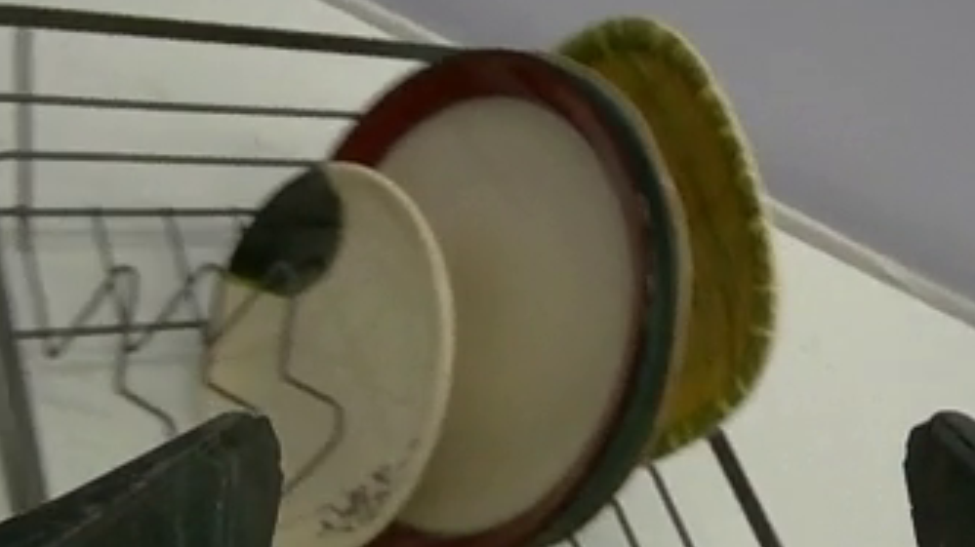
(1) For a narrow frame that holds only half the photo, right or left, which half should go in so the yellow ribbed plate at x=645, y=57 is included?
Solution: right
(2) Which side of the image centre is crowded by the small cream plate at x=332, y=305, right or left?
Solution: left
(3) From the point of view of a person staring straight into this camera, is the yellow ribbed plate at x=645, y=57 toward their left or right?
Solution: left
